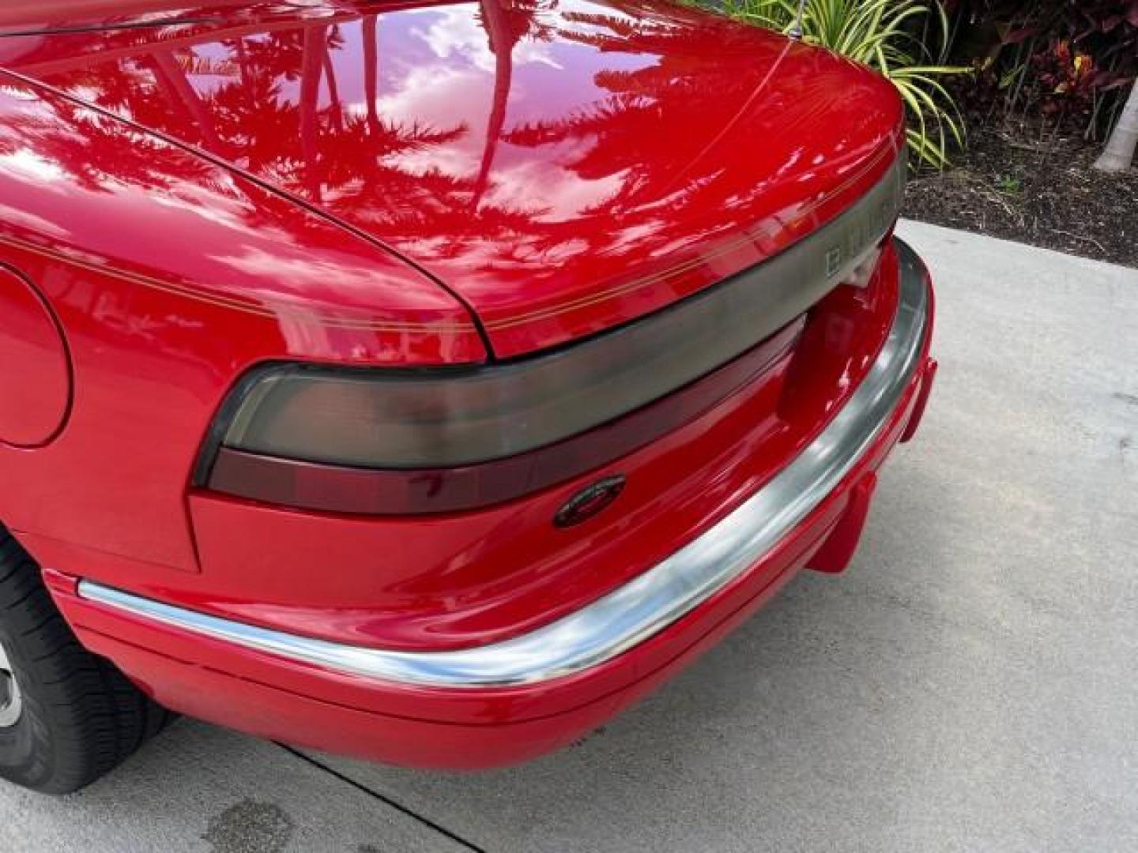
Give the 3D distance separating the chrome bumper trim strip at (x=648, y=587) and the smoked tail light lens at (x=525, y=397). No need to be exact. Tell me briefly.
Close to 0.4 m.

